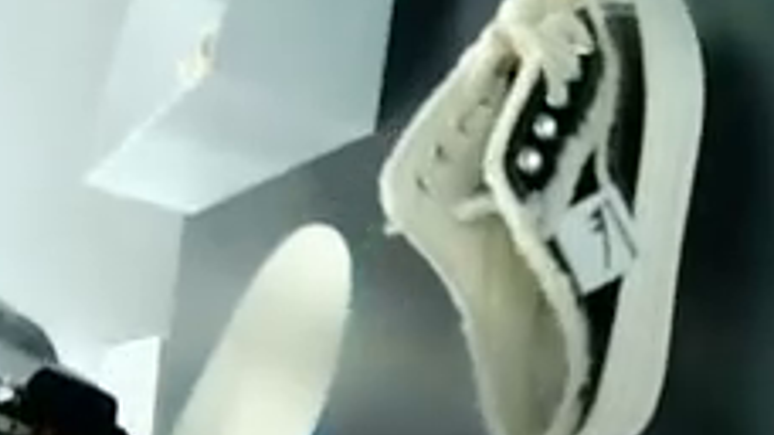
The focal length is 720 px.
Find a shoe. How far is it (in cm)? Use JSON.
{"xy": [558, 188], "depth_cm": 28.4}
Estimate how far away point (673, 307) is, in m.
0.312
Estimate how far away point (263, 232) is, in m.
0.649
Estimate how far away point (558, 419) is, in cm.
28.9
